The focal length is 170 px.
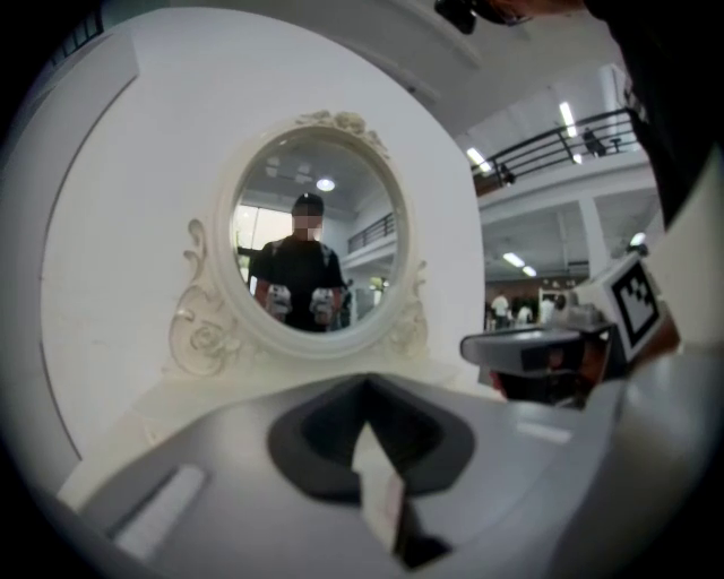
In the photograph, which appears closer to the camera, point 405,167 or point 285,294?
point 285,294

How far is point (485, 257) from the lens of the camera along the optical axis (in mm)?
3826

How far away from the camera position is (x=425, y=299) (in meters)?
0.537

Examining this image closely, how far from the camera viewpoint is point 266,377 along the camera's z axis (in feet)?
0.994

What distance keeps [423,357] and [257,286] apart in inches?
20.25

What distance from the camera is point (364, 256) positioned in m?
0.466

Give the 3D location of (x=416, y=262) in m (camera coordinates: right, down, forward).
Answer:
(0.160, -0.082, 0.495)

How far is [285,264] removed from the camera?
0.356 meters

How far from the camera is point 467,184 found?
84.3 cm

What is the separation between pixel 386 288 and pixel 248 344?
369 millimetres

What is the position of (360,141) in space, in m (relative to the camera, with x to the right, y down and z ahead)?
(-0.010, -0.449, 0.420)

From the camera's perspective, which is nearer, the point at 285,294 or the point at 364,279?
the point at 285,294

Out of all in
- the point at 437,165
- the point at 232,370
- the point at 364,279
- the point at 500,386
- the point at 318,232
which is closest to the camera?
the point at 500,386

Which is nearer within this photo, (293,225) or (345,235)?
(293,225)

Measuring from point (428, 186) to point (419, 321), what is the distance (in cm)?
52.9

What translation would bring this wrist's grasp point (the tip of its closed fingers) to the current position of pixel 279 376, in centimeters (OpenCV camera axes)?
(-18.4, 12.8, 20.7)

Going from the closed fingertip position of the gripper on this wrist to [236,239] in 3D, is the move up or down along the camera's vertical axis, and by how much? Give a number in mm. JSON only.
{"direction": "up", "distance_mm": 155}

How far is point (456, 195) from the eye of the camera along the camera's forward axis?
0.730 metres

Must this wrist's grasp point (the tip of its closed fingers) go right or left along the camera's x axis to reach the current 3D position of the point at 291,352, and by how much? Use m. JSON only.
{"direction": "left", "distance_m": 0.155}

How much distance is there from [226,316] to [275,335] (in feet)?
0.332

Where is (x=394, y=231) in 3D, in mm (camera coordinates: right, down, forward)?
(97, -187, 520)

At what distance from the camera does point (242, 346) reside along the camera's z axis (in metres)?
0.283

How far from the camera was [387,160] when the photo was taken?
1.496 feet

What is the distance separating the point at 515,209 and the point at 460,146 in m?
2.543

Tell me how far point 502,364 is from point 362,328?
1.108 ft

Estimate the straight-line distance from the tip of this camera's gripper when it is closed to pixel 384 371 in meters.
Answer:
0.366

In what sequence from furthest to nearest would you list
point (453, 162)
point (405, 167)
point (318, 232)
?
point (453, 162)
point (405, 167)
point (318, 232)
